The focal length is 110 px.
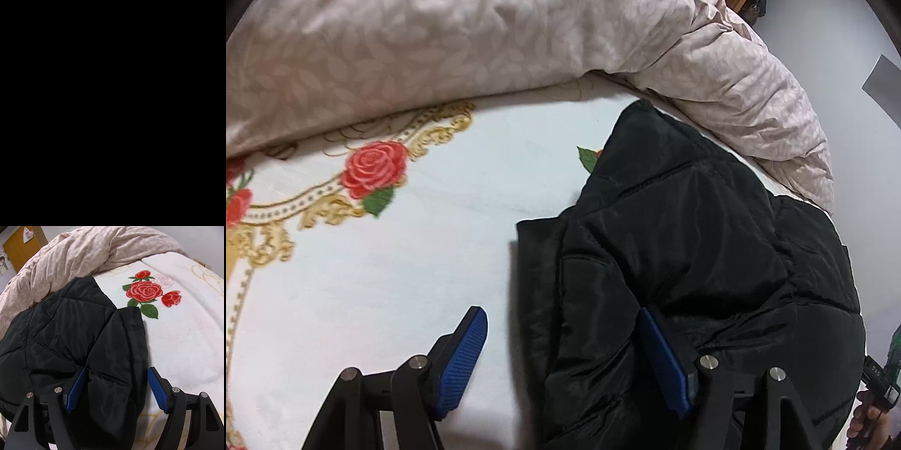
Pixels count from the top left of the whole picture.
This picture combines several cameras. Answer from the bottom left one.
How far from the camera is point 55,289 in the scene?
41.9 cm

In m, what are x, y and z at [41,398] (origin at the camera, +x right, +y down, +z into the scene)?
(-0.059, 0.048, 0.062)

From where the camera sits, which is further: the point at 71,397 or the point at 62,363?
the point at 62,363

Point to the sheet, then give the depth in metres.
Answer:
(195, 338), 0.131 metres

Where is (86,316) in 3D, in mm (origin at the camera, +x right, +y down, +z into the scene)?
(-35, -29, 140)

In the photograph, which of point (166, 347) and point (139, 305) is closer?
point (166, 347)

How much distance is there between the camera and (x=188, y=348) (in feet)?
0.424

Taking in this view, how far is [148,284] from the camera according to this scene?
0.237 metres

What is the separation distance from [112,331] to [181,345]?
10.7 centimetres

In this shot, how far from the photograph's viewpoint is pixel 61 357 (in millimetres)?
120

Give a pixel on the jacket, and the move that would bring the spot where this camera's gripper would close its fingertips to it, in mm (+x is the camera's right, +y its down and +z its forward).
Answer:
[65,333], offset (-67, -47, 2)

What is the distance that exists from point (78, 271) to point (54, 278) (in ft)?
0.364

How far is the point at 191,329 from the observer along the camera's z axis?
14.1 cm

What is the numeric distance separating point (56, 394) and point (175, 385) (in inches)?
5.37

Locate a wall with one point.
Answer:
(220, 243)

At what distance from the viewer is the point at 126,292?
0.824 feet

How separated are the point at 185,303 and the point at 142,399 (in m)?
0.193

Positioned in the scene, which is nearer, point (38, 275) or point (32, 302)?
point (38, 275)

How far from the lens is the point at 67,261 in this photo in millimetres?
324

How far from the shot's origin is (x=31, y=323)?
14.4cm
